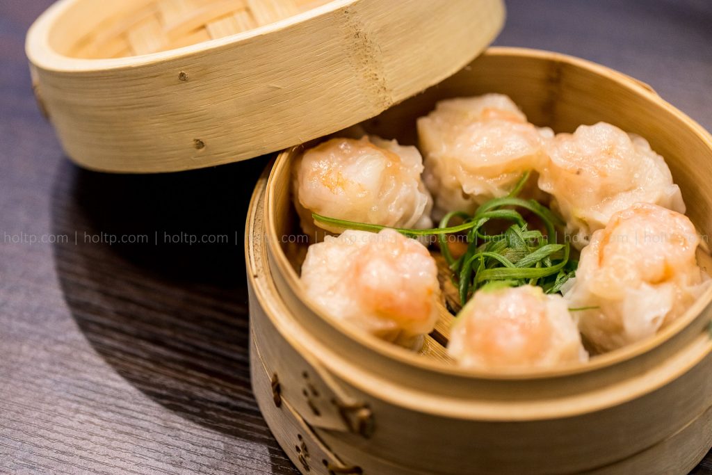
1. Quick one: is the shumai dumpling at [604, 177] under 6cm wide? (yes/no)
yes
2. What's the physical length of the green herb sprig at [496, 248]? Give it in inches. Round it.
around 3in
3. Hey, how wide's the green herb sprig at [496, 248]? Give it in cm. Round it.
around 5cm
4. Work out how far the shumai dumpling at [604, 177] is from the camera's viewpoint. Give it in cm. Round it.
around 29cm
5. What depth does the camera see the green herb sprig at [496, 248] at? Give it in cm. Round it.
around 30cm
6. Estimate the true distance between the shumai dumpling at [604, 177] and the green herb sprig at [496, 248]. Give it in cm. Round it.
around 4cm
